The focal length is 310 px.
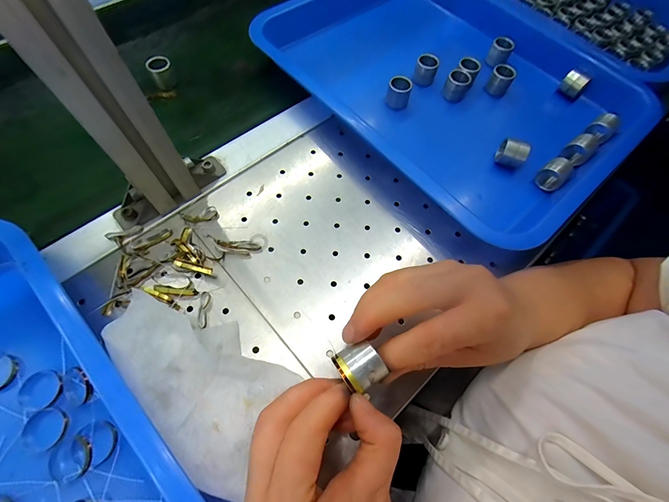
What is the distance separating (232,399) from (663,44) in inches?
24.37

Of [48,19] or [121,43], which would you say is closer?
[48,19]

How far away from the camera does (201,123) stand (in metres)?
0.341

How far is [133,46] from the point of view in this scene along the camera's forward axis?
0.387 meters

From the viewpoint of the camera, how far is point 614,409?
0.163 meters

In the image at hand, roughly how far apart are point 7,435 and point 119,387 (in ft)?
0.288

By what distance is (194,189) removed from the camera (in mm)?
283

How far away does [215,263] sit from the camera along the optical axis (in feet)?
0.867

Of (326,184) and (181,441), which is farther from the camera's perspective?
(326,184)

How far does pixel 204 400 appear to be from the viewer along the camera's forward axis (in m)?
0.213

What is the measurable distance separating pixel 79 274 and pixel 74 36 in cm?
17.8

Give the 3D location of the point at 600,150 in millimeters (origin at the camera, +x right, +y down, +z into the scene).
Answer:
(279, -106, 328)

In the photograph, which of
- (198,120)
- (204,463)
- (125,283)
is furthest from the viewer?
(198,120)

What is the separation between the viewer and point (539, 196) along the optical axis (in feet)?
1.028

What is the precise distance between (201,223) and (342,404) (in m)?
0.201

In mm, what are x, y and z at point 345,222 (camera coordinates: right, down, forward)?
(10, -26, 289)

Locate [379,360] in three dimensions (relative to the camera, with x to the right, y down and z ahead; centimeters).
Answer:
(2.4, 5.9, 16.6)

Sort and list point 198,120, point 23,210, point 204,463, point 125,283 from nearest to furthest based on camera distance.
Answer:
point 204,463, point 125,283, point 23,210, point 198,120

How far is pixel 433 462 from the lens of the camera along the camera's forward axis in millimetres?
208

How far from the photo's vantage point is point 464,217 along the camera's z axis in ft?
0.844

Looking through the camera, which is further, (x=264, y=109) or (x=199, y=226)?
(x=264, y=109)

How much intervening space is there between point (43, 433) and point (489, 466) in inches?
11.14

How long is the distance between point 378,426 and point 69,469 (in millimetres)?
200
